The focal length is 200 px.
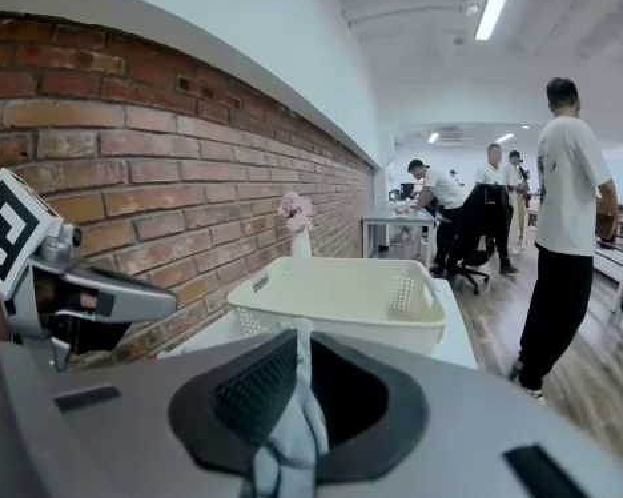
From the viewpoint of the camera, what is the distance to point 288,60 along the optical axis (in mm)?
506

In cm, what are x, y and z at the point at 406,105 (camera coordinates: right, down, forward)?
(147.7, -217.4, 249.5)

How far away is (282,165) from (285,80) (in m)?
0.33

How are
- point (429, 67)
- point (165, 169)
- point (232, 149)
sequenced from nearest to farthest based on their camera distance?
point (165, 169), point (232, 149), point (429, 67)

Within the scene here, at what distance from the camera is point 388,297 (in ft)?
1.58

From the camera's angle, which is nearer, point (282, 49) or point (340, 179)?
point (282, 49)

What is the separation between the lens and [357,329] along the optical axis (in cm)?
26.5

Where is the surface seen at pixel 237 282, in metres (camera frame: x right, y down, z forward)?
(-0.226, 0.106, 0.593)

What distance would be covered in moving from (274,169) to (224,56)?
0.42 meters

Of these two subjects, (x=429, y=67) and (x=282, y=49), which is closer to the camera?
(x=282, y=49)

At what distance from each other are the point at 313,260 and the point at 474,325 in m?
1.65

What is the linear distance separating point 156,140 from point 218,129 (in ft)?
0.64

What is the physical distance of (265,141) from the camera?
661 millimetres

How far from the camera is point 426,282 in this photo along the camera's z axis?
0.35m

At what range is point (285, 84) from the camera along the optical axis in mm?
518

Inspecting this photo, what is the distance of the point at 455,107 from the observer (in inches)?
86.74

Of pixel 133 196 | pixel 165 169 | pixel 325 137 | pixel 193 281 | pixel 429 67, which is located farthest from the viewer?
pixel 429 67

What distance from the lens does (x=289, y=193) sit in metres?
0.65

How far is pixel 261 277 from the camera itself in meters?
0.44

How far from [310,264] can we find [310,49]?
89.9cm

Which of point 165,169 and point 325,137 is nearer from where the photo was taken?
point 165,169

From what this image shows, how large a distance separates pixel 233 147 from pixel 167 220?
0.982 feet

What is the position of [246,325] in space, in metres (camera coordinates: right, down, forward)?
(-0.110, 0.132, 0.326)
